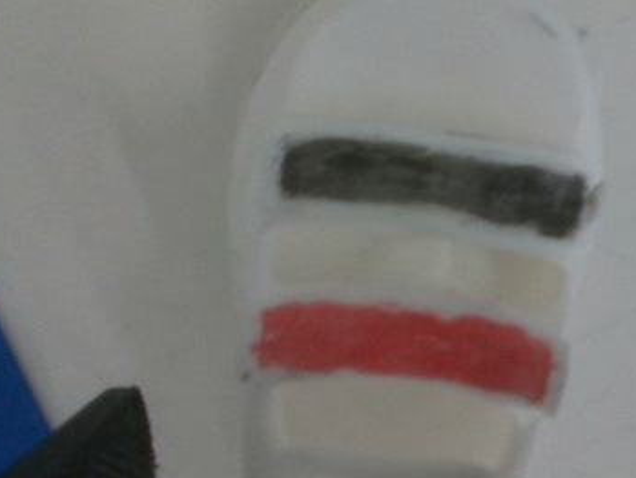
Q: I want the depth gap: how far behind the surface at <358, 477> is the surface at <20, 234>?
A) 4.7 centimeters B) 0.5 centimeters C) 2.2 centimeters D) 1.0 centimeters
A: A)
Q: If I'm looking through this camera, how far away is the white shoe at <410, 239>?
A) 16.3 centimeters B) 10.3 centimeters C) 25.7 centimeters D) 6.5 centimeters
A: B)
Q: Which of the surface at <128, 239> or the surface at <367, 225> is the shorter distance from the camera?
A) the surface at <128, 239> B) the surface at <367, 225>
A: B)
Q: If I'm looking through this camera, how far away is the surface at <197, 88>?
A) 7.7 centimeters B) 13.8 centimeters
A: B)
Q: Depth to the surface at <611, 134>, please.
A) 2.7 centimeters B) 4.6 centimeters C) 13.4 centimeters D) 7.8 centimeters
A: C)
